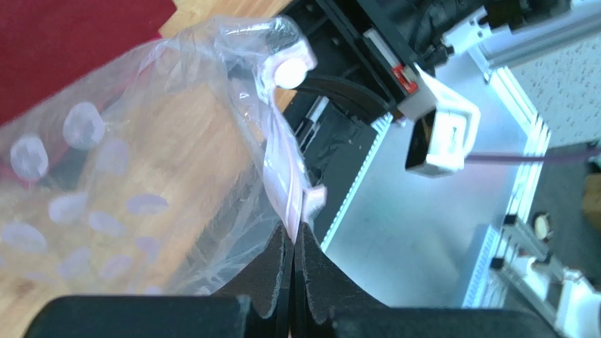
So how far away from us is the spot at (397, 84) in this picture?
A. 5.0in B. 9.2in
B. 9.2in
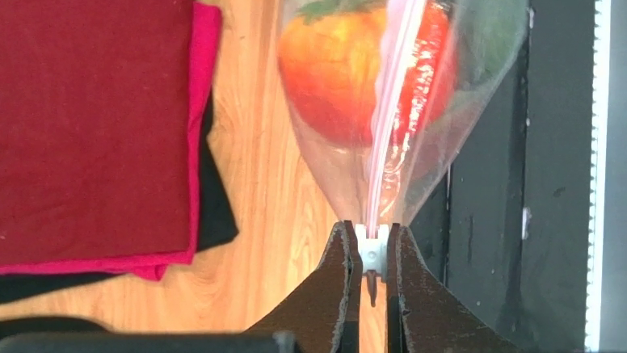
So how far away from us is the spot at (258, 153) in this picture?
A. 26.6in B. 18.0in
B. 18.0in
